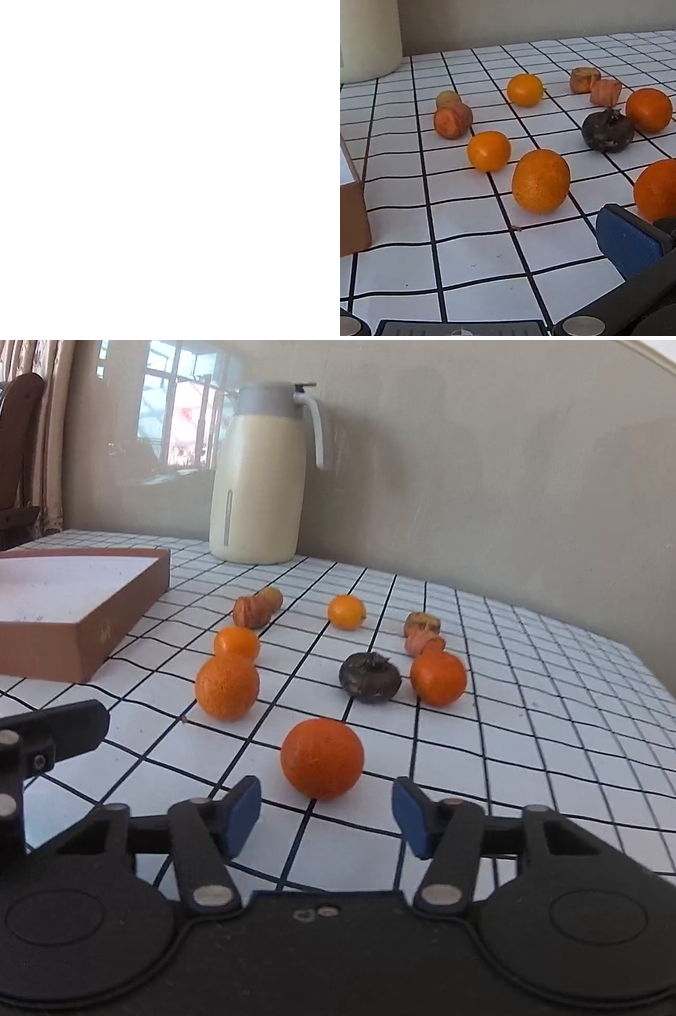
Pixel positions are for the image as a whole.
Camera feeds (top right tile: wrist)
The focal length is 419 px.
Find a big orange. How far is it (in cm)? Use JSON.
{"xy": [540, 180], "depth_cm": 23.9}
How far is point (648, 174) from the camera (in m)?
0.225
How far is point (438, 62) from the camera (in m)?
0.590
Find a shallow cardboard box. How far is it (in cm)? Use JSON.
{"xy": [346, 212], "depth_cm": 21.7}
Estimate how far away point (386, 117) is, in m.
0.419
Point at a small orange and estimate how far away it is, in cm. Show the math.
Position in the image: (489, 151)
Edges: (467, 152), (510, 152)
Size in the image = 510 − 467 = 43 px
Physical size ≈ 3.2 cm
Depth = focal length × physical size ÷ size in the image = 419 × 3.2 ÷ 43 = 31.2 cm
